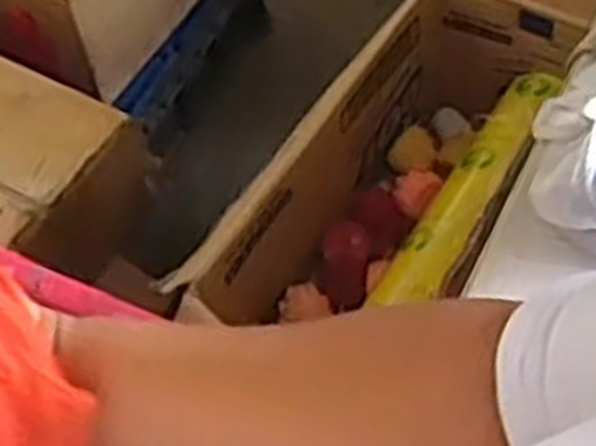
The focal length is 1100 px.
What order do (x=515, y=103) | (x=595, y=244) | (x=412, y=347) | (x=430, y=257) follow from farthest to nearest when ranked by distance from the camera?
(x=515, y=103) > (x=430, y=257) > (x=595, y=244) > (x=412, y=347)

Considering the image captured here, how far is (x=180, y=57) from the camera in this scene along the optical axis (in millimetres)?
1632

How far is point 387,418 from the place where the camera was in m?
0.414

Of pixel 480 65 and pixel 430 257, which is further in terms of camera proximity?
pixel 480 65

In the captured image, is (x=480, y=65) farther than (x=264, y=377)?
Yes

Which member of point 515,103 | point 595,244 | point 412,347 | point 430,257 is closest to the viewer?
point 412,347

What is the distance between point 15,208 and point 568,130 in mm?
677

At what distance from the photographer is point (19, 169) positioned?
48.35 inches

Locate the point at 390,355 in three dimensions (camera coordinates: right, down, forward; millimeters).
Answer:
(36, 51, 418)

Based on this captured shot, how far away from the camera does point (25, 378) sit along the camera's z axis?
16.76 inches

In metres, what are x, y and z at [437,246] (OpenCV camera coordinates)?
(0.132, 0.022, 1.035)

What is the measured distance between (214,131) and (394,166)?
0.488 m

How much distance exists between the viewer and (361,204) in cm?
120.4

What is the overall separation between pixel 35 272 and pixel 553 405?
0.336m

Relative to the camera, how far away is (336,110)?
1123 mm

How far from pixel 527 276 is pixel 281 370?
34.3cm

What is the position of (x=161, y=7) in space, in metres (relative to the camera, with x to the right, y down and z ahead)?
(-0.186, -0.300, 1.590)

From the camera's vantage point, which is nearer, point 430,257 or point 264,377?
point 264,377

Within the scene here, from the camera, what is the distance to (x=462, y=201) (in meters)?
1.073

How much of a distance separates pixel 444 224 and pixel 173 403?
26.23 inches

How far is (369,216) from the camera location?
47.24 inches

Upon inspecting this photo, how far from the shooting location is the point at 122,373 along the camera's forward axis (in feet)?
1.420

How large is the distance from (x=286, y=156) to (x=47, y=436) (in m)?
0.681
